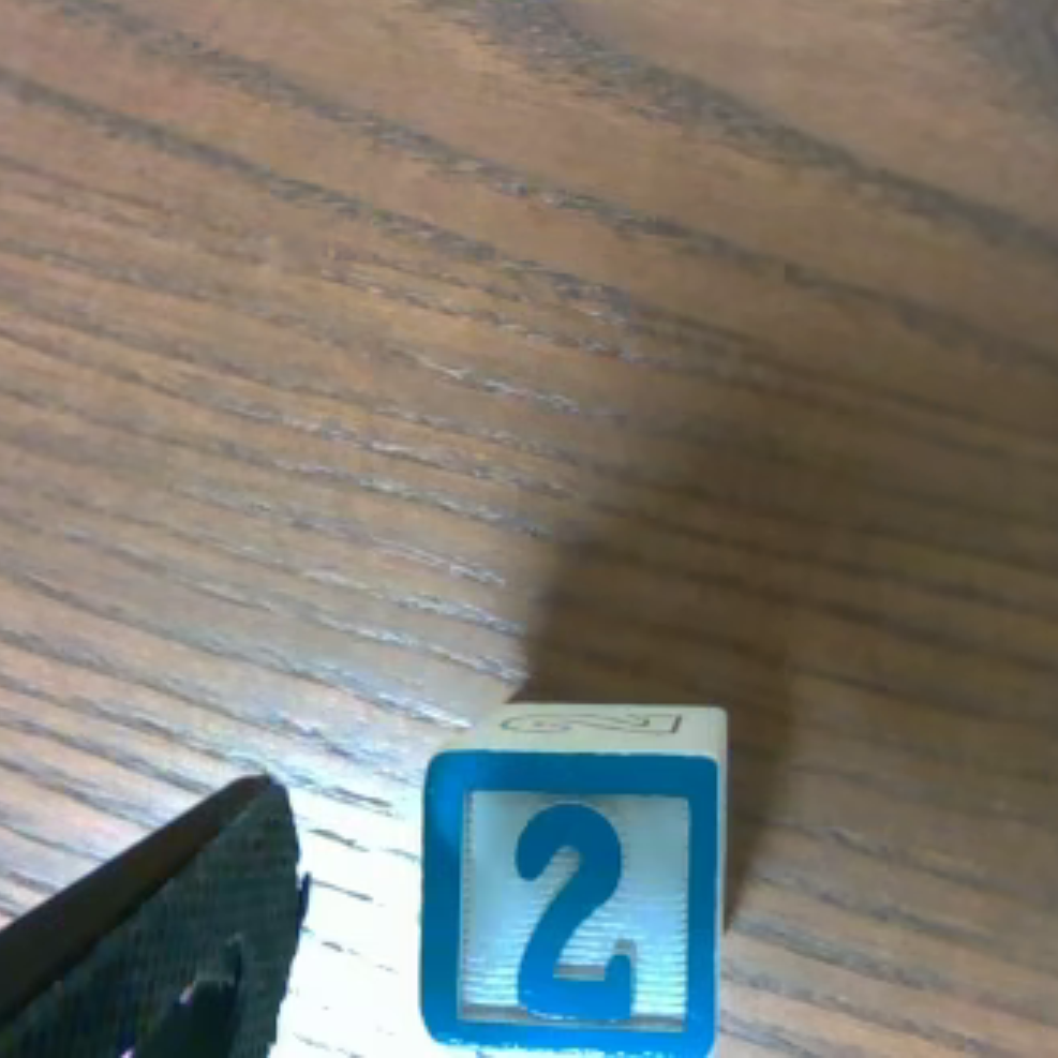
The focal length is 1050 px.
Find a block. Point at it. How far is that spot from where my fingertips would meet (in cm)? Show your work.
Where the fingertips would meet: pixel (669, 857), depth ~ 9.5 cm
Block: pixel (577, 786), depth ~ 10.2 cm
Ahead = object depth - fingertip depth = 10.2 - 9.5 = 0.7 cm
Right of the fingertips ~ -0.9 cm
Down from the fingertips ~ -0.4 cm
Straight-line distance = sqrt(ahead**2 + right**2 + down**2) = sqrt(0.7**2 + (-0.9)**2 + (-0.4)**2) = 1.2 cm
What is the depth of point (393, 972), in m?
0.132
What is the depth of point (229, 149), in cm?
14.2
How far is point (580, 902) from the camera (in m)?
0.101
